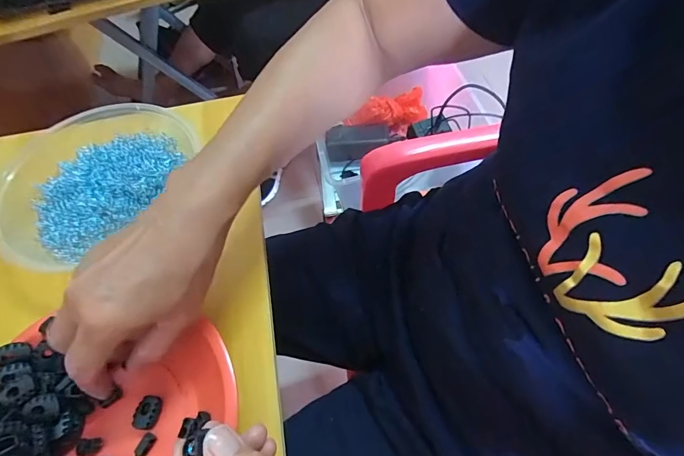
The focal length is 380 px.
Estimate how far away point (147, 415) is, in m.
0.269
